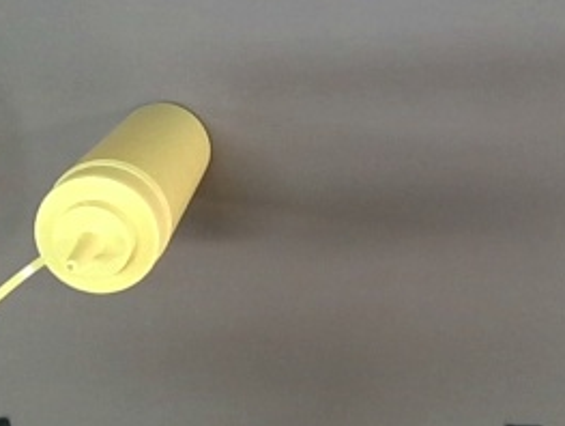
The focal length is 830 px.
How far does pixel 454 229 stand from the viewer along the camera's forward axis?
1.846 ft

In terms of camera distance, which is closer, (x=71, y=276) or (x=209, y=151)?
(x=71, y=276)

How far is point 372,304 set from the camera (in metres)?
0.587

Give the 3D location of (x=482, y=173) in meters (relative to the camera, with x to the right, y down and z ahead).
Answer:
(0.133, -0.027, 0.547)

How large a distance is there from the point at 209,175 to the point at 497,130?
194 millimetres

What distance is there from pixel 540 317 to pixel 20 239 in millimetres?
367

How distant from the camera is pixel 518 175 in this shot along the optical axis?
0.546 meters

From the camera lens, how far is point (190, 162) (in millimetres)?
497

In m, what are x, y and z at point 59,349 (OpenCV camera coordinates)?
(-0.161, 0.098, 0.622)

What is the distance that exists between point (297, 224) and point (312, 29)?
5.27 inches

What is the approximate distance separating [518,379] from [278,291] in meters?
0.183

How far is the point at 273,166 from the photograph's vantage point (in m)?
0.559

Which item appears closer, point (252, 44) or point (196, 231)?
point (252, 44)

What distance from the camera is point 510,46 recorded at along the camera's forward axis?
51.8cm

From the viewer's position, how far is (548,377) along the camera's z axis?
59.4 centimetres

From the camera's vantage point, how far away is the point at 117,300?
0.604 m

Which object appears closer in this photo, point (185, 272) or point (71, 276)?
point (71, 276)
